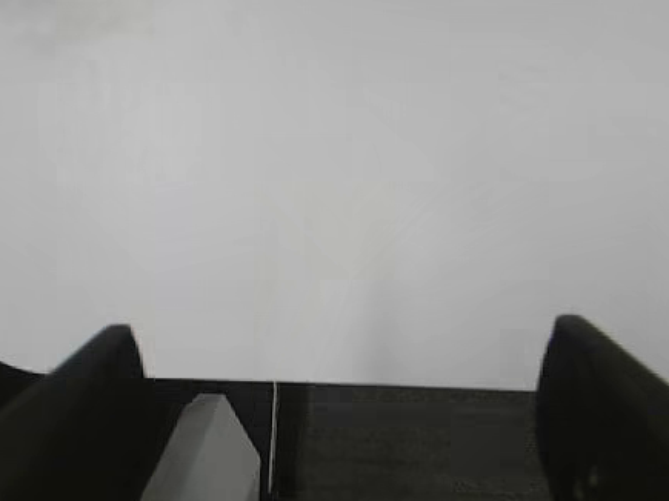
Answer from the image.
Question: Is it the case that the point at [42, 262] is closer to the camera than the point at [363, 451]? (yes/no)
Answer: yes

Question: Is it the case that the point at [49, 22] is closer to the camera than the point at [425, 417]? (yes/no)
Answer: yes

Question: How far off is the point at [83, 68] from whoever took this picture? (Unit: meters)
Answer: around 0.281m

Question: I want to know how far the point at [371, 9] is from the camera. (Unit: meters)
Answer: around 0.275m

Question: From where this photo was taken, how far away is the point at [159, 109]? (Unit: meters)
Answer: around 0.281m

